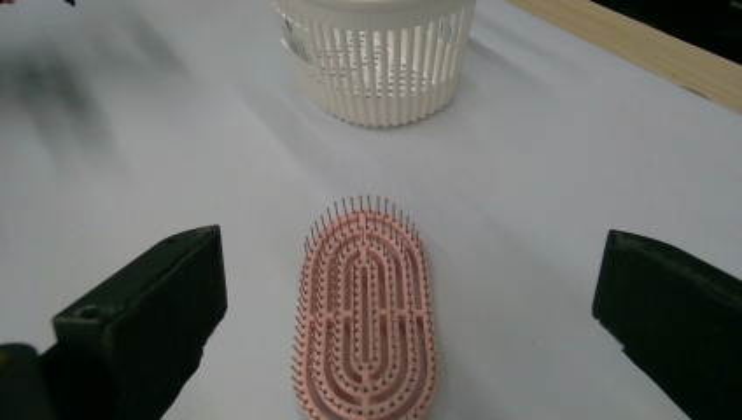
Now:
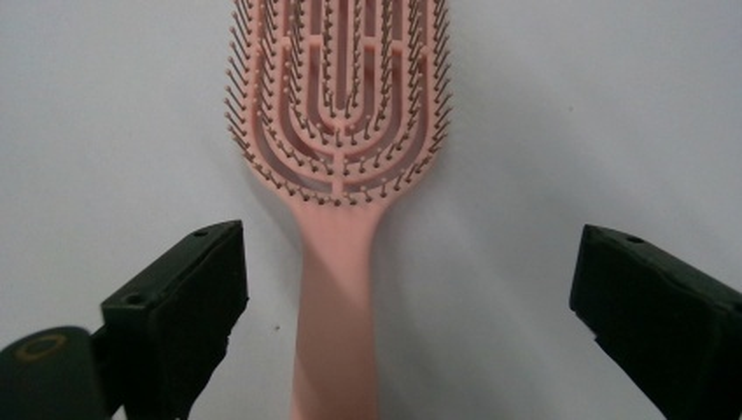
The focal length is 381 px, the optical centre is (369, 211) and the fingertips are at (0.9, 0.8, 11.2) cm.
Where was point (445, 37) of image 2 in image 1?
[433, 302]
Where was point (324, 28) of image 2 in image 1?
[353, 306]
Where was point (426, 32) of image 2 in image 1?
[420, 300]
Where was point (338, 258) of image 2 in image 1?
out of view
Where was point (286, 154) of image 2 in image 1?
[329, 399]
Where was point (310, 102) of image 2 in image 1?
[345, 358]
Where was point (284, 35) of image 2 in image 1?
[328, 311]
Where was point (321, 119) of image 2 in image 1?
[352, 371]
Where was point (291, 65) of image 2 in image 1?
[332, 332]
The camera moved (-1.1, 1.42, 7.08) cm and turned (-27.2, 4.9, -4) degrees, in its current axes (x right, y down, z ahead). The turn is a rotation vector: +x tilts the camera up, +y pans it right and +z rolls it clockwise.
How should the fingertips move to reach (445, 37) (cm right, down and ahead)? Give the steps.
Match in image 1: (433, 302)
Lens distortion: small
Without the rotation = (433, 302) rotated by (27.2, -4.9, 4) degrees = (399, 121)
Parallax in y = 121 − 37 = 84 px
Pixels from centre = 121 − 211 = -90 px
Depth = (focal length × move down − pixels from centre × move ahead) / parallax = (381 × 1.42 − (-90) × 7.08) / 84 = (541.02 − (-637.2)) / 84 = 1178.22 / 84 = 14.0 cm
Right of the camera = (x − centre x) × depth / focal length = (445 − 369) × 14.0 / 381 = 2.8 cm
Down from the camera = (y − centre y) × depth / focal length = (37 − 211) × 14.0 / 381 = -6.4 cm
Offset = (right, down, depth) − fingertips = (2.8, -6.4, 14.0) − (0.9, 0.8, 11.2) = (1.9, -7.2, 2.8) cm
Would the fingertips close on that exact spot? no
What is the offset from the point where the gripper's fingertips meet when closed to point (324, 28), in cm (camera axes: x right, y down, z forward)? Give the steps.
Match in image 1: (353, 306)
Lens distortion: small
Without the rotation = (353, 306) rotated by (27.2, -4.9, 4) degrees = (319, 119)
Parallax in y = 119 − 28 = 91 px
Pixels from centre = 119 − 211 = -92 px
Depth = (focal length × move down − pixels from centre × move ahead) / parallax = (381 × 1.42 − (-92) × 7.08) / 91 = (541.02 − (-651.36)) / 91 = 1192.38 / 91 = 13.1 cm
Right of the camera = (x − centre x) × depth / focal length = (324 − 369) × 13.1 / 381 = -1.5 cm
Down from the camera = (y − centre y) × depth / focal length = (28 − 211) × 13.1 / 381 = -6.3 cm
Offset = (right, down, depth) − fingertips = (-1.5, -6.3, 13.1) − (0.9, 0.8, 11.2) = (-2.4, -7.1, 1.9) cm
Would the fingertips close on that exact spot? no
